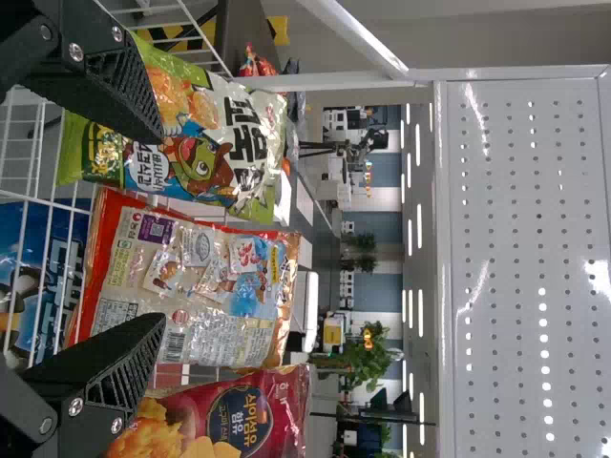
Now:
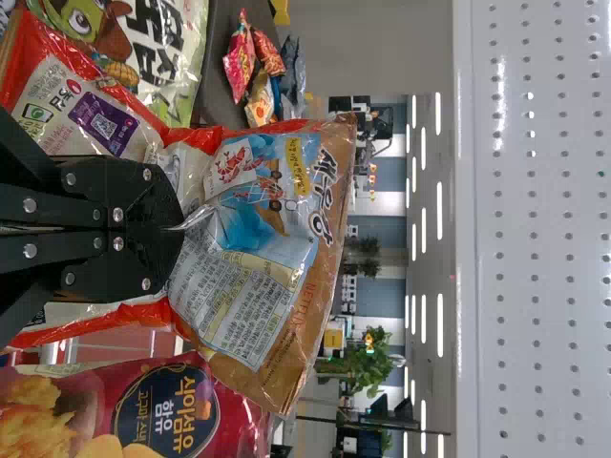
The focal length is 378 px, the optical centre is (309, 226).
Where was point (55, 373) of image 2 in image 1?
[157, 395]
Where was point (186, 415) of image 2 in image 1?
[251, 421]
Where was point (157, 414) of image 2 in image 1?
[233, 421]
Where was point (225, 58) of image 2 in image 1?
hidden
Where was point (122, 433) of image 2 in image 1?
[213, 435]
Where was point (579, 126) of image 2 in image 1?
[523, 210]
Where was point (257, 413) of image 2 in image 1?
[296, 416]
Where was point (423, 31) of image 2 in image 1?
[415, 49]
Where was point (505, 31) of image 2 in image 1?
[472, 138]
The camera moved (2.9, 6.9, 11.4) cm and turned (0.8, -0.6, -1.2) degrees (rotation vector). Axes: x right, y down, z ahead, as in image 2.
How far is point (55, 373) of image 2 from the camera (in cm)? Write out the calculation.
Match in image 1: (157, 395)
Lens distortion: small
Without the rotation = (157, 395) rotated by (-0.8, 0.6, 1.2) degrees = (157, 397)
Disparity in x = 157 − 55 = 102 px
Pixels from centre = 157 − 309 = -152 px
Depth = (focal length × move right − pixels from centre × move ahead) / disparity = (378 × 2.9 − (-152) × 11.4) / 102 = (1096.2 − (-1732.8)) / 102 = 2829 / 102 = 27.7 cm
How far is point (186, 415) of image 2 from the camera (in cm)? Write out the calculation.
Match in image 1: (251, 421)
Lens distortion: small
Without the rotation = (251, 421) rotated by (-0.8, 0.6, 1.2) degrees = (250, 426)
Disparity in x = 250 − 186 = 64 px
Pixels from centre = 250 − 309 = -59 px
Depth = (focal length × move right − pixels from centre × move ahead) / disparity = (378 × 2.9 − (-59) × 11.4) / 64 = (1096.2 − (-672.6)) / 64 = 1768.8 / 64 = 27.6 cm
